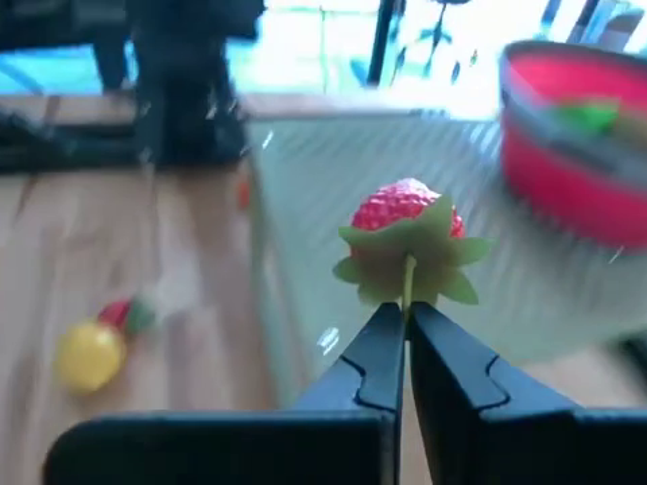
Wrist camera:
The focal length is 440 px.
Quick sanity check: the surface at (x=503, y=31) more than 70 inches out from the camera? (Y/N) Y.
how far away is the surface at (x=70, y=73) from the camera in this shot 26.9 inches.
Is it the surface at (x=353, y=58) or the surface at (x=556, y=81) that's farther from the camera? The surface at (x=353, y=58).
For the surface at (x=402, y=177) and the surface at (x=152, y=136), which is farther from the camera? The surface at (x=152, y=136).
